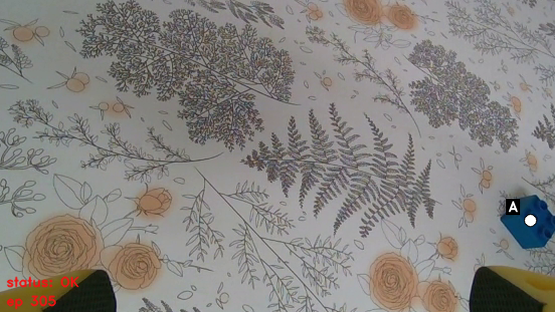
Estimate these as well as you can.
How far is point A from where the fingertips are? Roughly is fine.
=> about 30 cm
